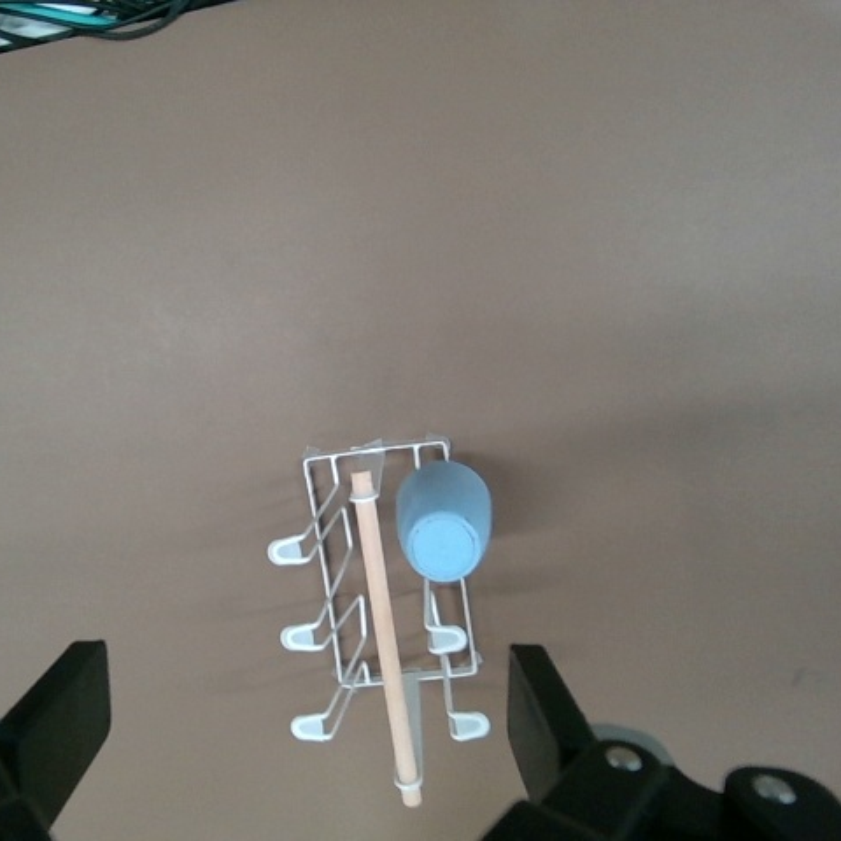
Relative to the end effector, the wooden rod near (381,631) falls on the right.
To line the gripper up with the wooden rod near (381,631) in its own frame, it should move 1.2 inches to the right and 4.2 inches down.
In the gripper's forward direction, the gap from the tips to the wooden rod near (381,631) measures 11.9 inches.
